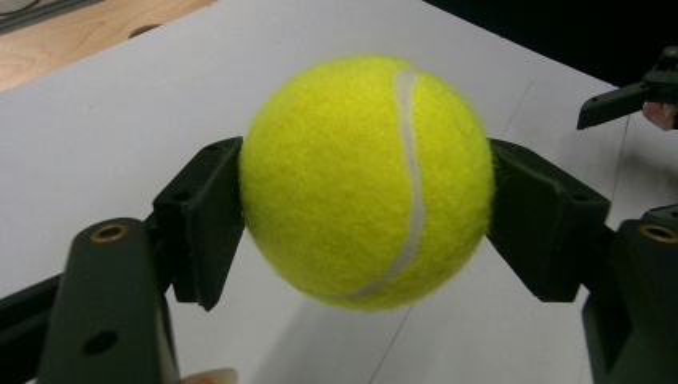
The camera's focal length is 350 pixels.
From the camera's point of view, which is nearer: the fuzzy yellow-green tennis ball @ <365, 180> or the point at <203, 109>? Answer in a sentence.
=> Pretty sure it's the fuzzy yellow-green tennis ball @ <365, 180>.
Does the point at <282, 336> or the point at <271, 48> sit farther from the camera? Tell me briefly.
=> The point at <271, 48>, by depth.
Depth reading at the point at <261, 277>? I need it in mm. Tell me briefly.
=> 186 millimetres.
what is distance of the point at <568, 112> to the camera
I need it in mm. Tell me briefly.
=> Maybe 327 millimetres.
